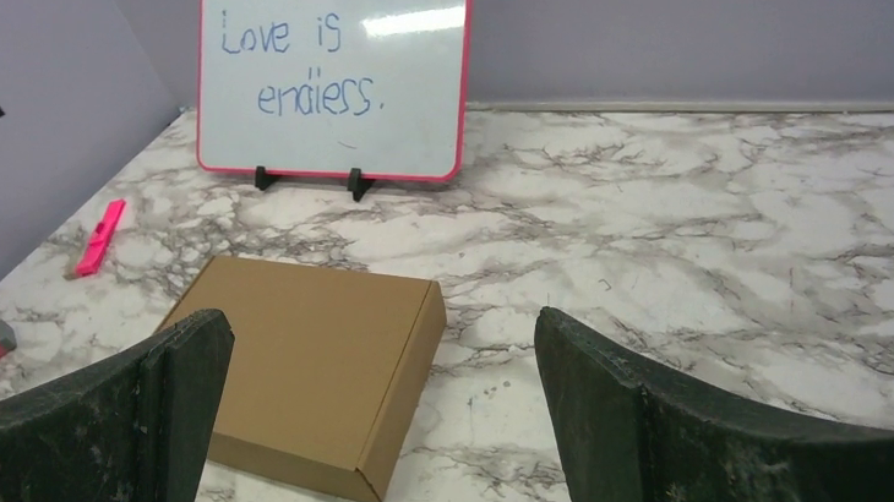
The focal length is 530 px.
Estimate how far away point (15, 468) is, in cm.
6.7
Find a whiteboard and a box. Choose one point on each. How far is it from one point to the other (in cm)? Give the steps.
Whiteboard: pixel (332, 89), depth: about 69.1 cm
Box: pixel (336, 328), depth: about 46.7 cm
Difference in the image plane: about 28.0 cm
Depth difference = 69.1 - 46.7 = 22.4 cm
Total distance = sqrt(difference in the image plane^2 + depth difference^2) = sqrt(28.0^2 + 22.4^2) = 35.9 cm
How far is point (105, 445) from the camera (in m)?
0.09
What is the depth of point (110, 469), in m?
0.09
